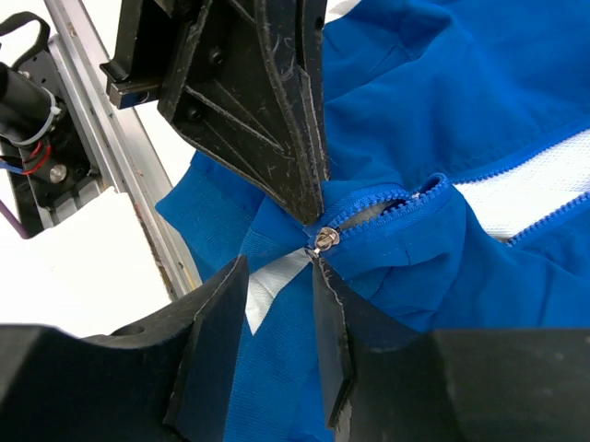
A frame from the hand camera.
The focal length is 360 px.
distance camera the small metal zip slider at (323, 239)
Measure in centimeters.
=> 16.7 cm.
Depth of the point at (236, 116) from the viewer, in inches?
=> It's about 6.0 in away.
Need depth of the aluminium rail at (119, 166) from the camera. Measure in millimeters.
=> Roughly 358 mm.
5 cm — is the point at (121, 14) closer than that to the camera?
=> no
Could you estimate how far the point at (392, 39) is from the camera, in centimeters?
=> Looks like 22.6 cm.
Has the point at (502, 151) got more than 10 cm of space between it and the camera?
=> yes
